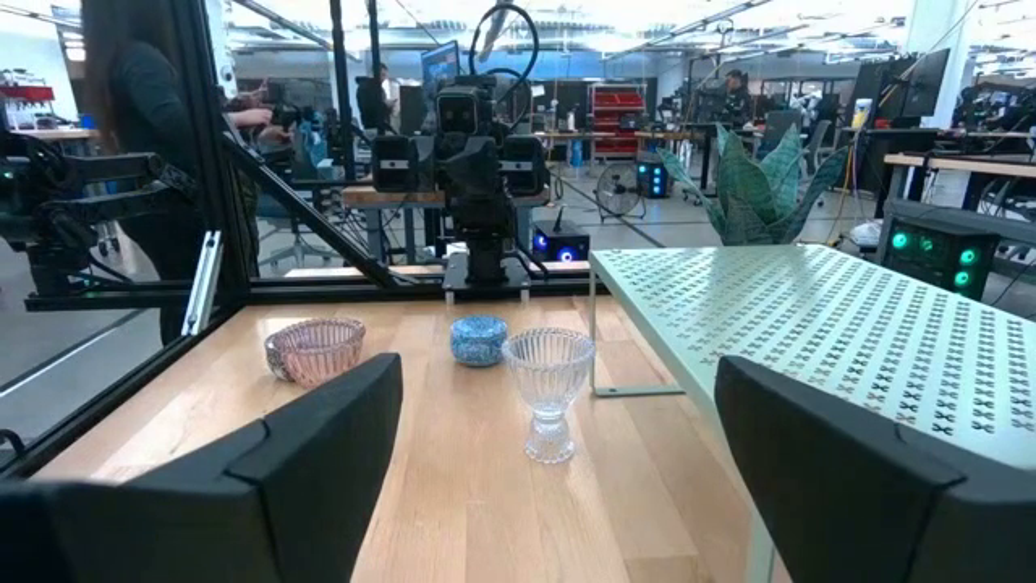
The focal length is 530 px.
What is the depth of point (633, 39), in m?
4.409
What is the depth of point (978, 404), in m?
0.211
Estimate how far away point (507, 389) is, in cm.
50.6
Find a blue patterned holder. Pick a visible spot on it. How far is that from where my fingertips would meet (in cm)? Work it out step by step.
Where the fingertips would meet: at (566, 379), depth ≈ 10.9 cm
Blue patterned holder: at (476, 331), depth ≈ 54.7 cm
Ahead = object depth − fingertip depth = 54.7 − 10.9 = 43.8 cm
Right of the fingertips ≈ -5.1 cm
Down from the fingertips ≈ 2.4 cm
Distance = √(ahead² + right² + down²) = √(43.8² + (-5.1)² + 2.4²) = 44.2 cm
